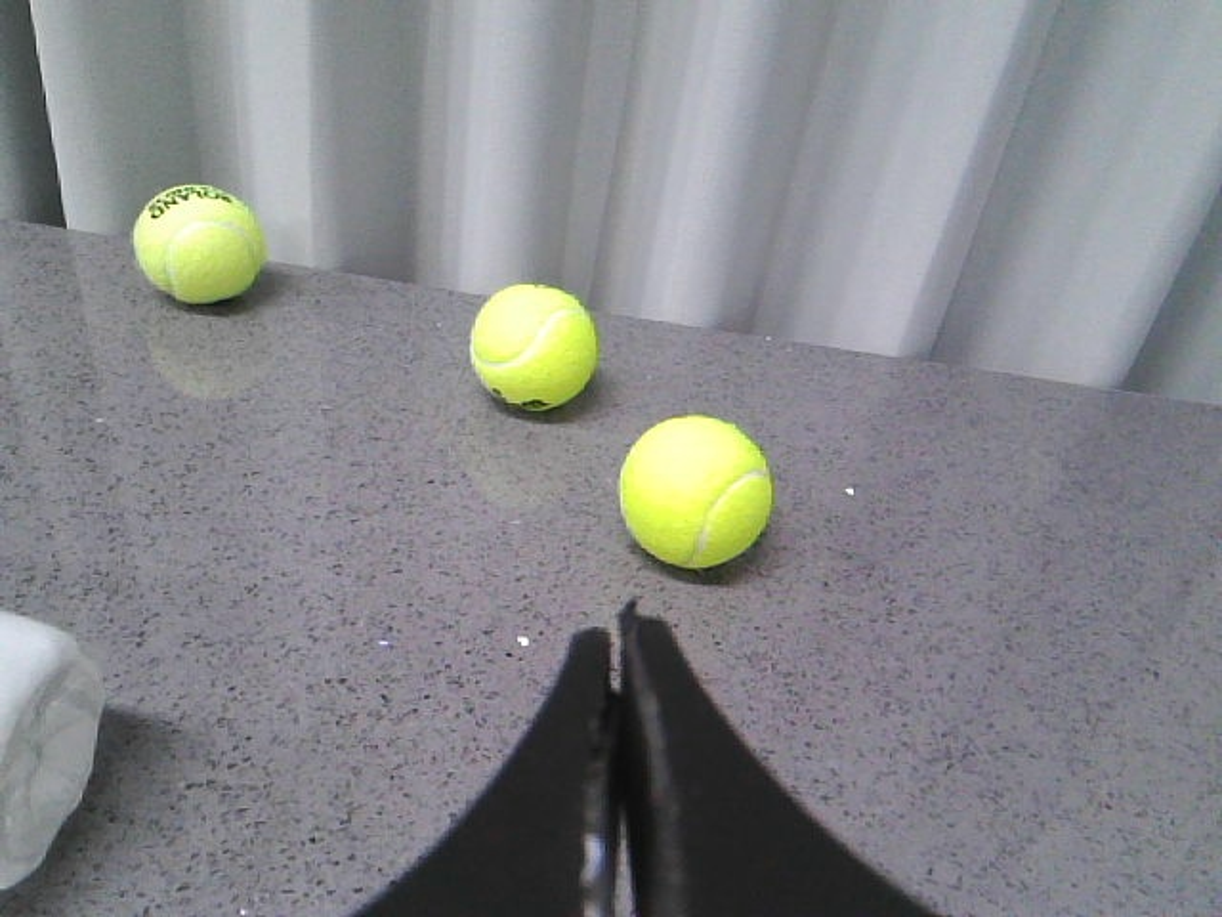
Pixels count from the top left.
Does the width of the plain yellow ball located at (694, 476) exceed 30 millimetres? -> yes
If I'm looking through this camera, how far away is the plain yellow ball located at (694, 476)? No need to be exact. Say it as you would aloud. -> three hundred eighty-eight millimetres
